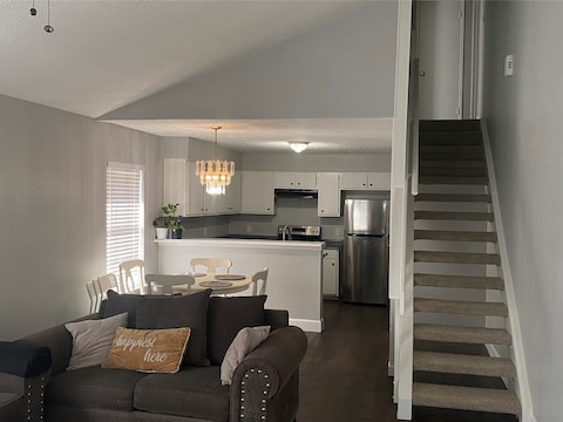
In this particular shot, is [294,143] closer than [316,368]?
No

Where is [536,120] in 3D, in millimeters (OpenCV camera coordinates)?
(1817, -647, 3603)

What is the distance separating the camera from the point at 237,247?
259 inches

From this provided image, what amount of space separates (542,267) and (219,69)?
3344 millimetres

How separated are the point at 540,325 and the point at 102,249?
414 centimetres

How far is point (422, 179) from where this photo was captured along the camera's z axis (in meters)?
5.36

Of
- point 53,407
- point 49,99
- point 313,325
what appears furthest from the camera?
point 313,325

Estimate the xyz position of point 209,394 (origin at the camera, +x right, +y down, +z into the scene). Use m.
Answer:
(-0.44, 1.12, 3.15)

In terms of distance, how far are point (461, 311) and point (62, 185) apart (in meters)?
3.70

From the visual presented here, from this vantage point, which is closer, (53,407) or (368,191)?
(53,407)

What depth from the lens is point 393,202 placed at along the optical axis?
3.52m

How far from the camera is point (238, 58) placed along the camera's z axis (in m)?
4.89

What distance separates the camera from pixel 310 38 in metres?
4.82

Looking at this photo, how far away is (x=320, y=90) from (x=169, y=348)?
267cm

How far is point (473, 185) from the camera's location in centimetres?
546

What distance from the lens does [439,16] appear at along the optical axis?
6.67m

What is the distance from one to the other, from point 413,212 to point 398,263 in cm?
142

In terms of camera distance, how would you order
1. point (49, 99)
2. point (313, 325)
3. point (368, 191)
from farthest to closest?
1. point (368, 191)
2. point (313, 325)
3. point (49, 99)

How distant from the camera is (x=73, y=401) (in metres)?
3.32

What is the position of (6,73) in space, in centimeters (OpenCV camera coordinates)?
(-197, -99, 374)

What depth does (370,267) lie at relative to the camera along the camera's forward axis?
8001 mm

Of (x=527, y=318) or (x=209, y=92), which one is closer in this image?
(x=527, y=318)

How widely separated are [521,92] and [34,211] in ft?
13.6
